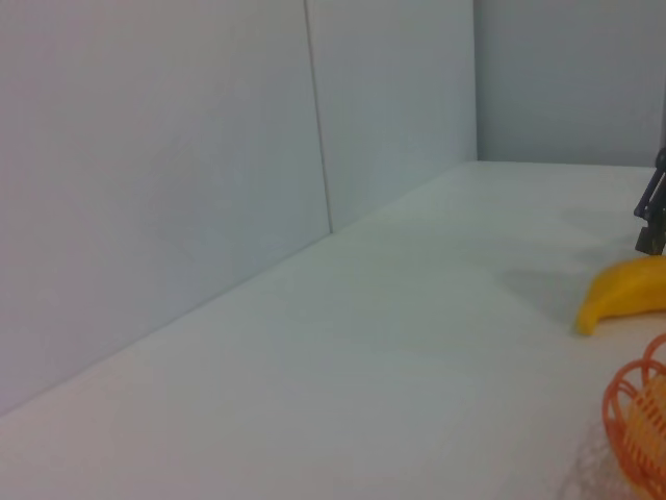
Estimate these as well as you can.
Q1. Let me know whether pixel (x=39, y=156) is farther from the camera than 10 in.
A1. yes

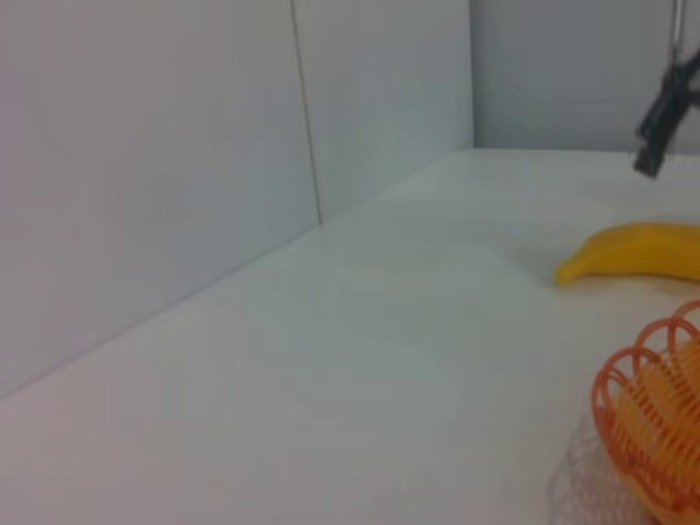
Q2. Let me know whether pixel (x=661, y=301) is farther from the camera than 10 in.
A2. yes

